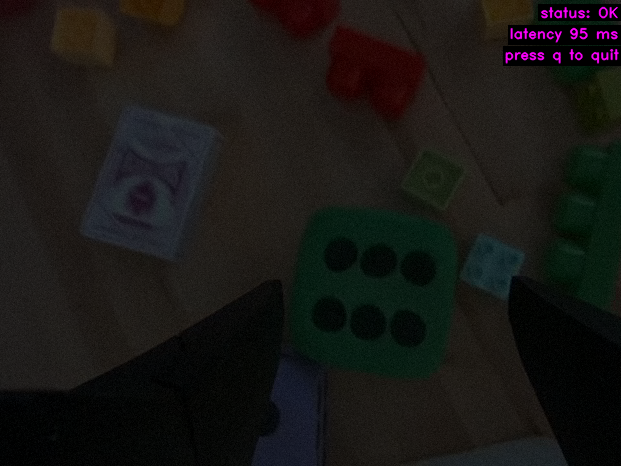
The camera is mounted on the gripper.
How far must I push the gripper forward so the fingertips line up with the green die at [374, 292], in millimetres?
roughly 84 mm
